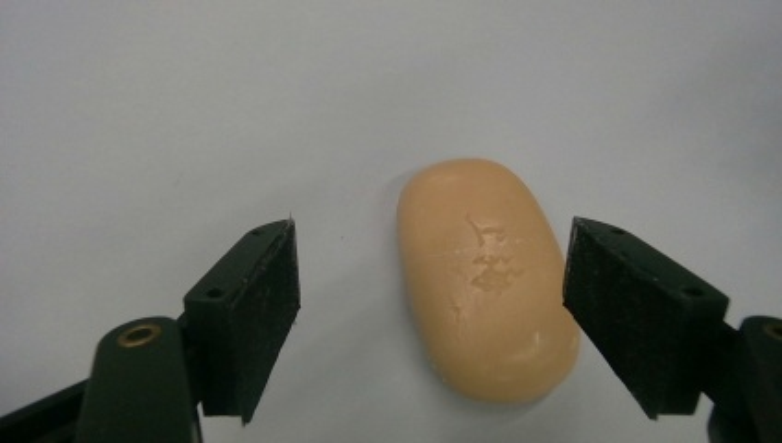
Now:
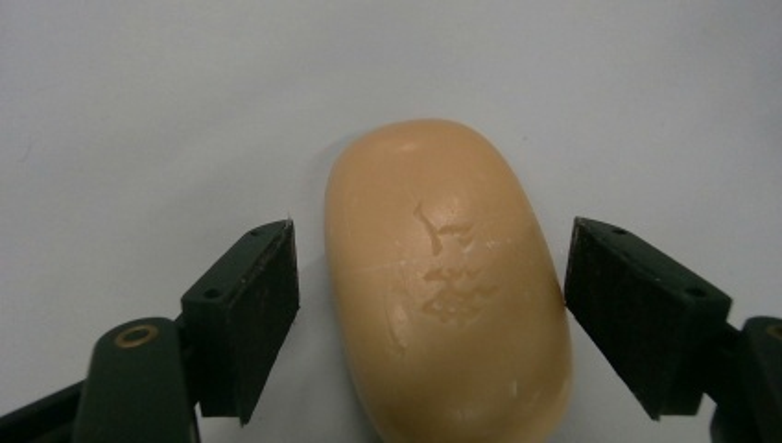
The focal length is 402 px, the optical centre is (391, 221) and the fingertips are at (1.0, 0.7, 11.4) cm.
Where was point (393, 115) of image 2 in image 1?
[442, 156]
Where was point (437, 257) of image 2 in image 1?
[481, 248]
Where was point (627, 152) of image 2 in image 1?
[621, 184]
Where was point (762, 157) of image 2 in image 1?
[729, 190]
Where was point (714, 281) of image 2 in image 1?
[710, 281]
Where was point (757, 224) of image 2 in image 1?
[727, 239]
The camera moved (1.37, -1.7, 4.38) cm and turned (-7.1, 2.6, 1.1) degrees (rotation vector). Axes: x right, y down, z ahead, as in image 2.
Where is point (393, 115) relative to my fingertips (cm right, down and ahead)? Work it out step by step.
Same point in image 1: (442, 156)
Lens distortion: small
Corrected for the turn = (442, 156) rotated by (7.1, -2.6, -1.1) degrees = (423, 103)
Disparity in x = 423 − 393 = 30 px
Pixels from centre = 423 − 391 = 32 px
Depth = (focal length × move right − pixels from centre × move ahead) / disparity = (402 × 1.37 − 32 × 4.38) / 30 = (550.74 − 140.16) / 30 = 410.58 / 30 = 13.7 cm
Right of the camera = (x − centre x) × depth / focal length = (393 − 391) × 13.7 / 402 = 0.1 cm
Down from the camera = (y − centre y) × depth / focal length = (115 − 221) × 13.7 / 402 = -3.6 cm
From the fingertips = (right, down, depth) − fingertips = (0.1, -3.6, 13.7) − (1.0, 0.7, 11.4) = (-0.9, -4.3, 2.3) cm
Between the fingers? no
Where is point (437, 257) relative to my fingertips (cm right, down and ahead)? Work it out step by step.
Same point in image 1: (481, 248)
Lens distortion: small
Corrected for the turn = (481, 248) rotated by (7.1, -2.6, -1.1) degrees = (462, 197)
Disparity in y = 197 − 257 = -60 px
Pixels from centre = 197 − 221 = -24 px
Depth = (focal length × move down − pixels from centre × move ahead) / disparity = (402 × (-1.7) − (-24) × 4.38) / (-60) = (-683.4 − (-105.12)) / (-60) = -578.28 / (-60) = 9.6 cm
Right of the camera = (x − centre x) × depth / focal length = (437 − 391) × 9.6 / 402 = 1.1 cm
Down from the camera = (y − centre y) × depth / focal length = (257 − 221) × 9.6 / 402 = 0.9 cm
From the fingertips = (right, down, depth) − fingertips = (1.1, 0.9, 9.6) − (1.0, 0.7, 11.4) = (0.1, 0.2, -1.8) cm
Between the fingers? yes
